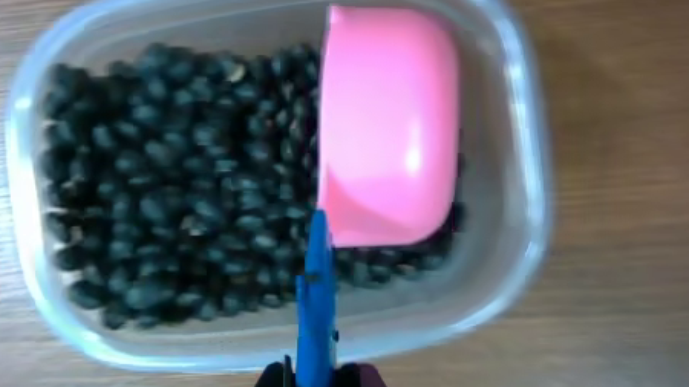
Q: distance between the point at <643, 383> and the point at <683, 75> (centimeters)?
roughly 13.3 centimeters
Between the point at <558, 228> and the point at <58, 143>, what's closest to the camera?
the point at <58, 143>
In terms of depth, which comes first from the camera: the point at <123, 13> or the point at <57, 3>?
the point at <123, 13>
